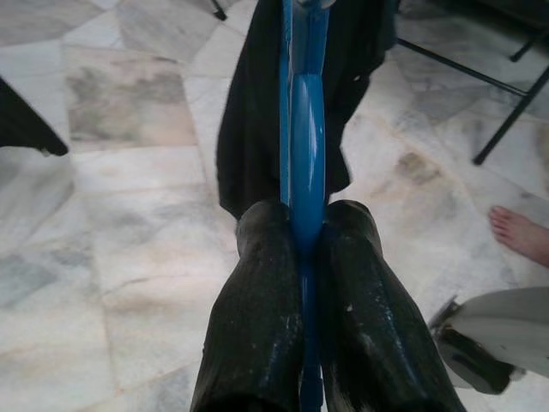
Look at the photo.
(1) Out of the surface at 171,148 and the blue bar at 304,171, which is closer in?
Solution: The blue bar at 304,171.
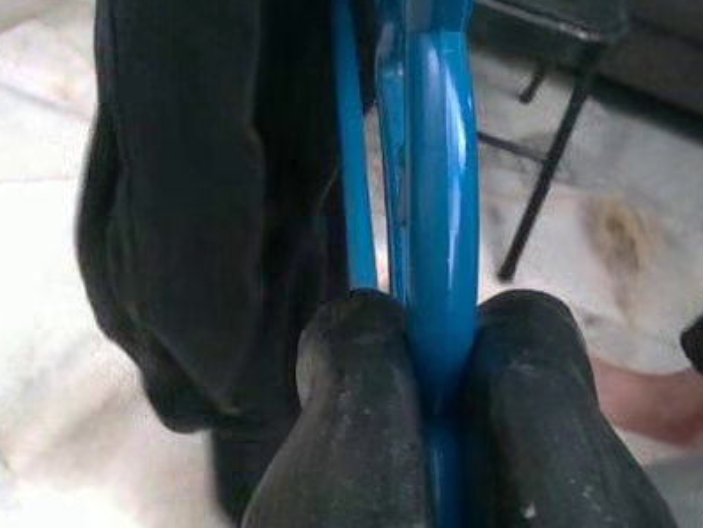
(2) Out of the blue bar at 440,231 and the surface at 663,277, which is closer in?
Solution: The blue bar at 440,231.
